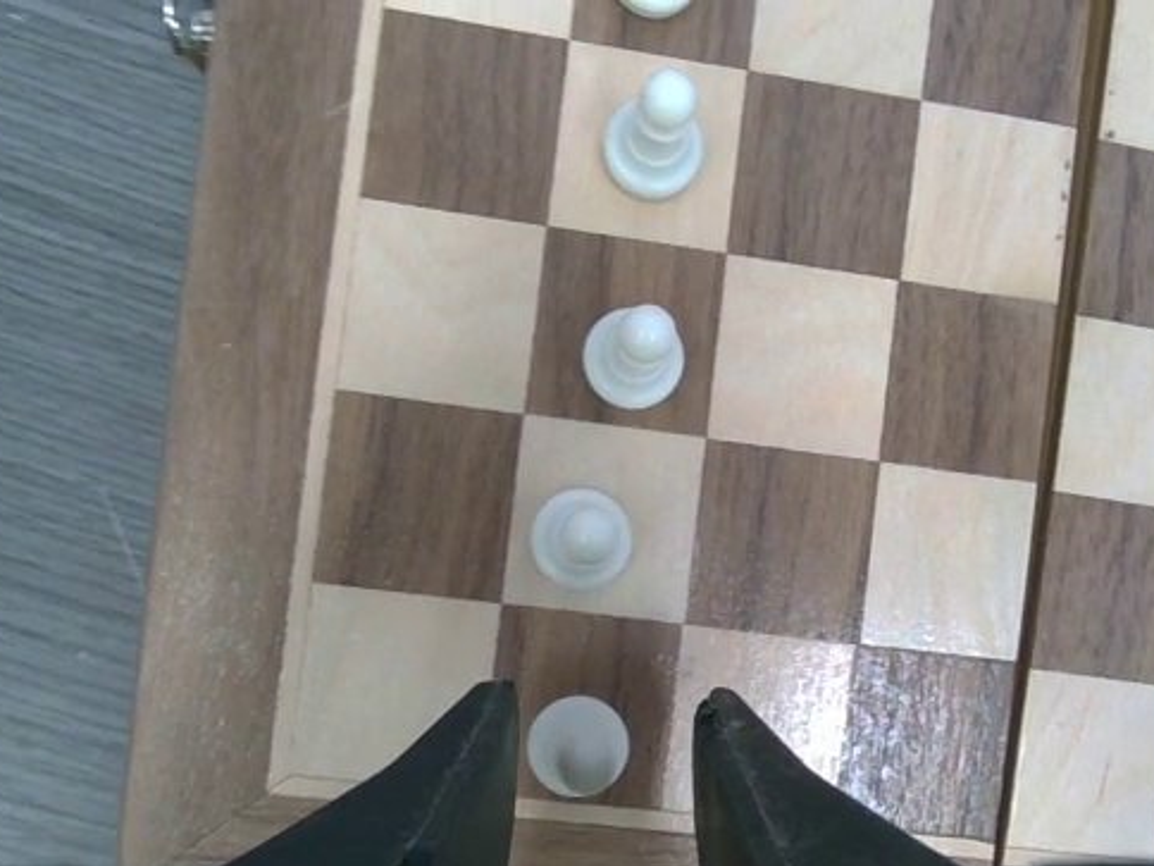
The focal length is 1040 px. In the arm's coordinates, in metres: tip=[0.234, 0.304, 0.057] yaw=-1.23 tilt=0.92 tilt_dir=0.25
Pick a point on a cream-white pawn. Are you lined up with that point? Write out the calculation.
Cream-white pawn: pixel (656, 132)
Where the gripper would land if lowered vertically: (589, 702)
Error right in the image ≈ 0.008 m
Error up in the image ≈ 0.083 m
Image right, in the arm's axes = (cos(yaw), sin(yaw)) = (cos(-1.23), sin(-1.23)) = (0.334, -0.942)
Image up, in the arm's axes = (-sin(yaw), cos(yaw)) = (0.942, 0.334)
Move = error right × image right + error up × image up = 0.008 × (0.334, -0.942) + 0.083 × (0.942, 0.334) = (0.081, 0.020) m
Goal = tip + move = (0.234, 0.304) + (0.081, 0.020) = (0.315, 0.324) m
Length of the move = √(0.081² + 0.020²) = 0.083 m
Lined up (within 0.02 m)? 0.083 ≥ 0.02, so no
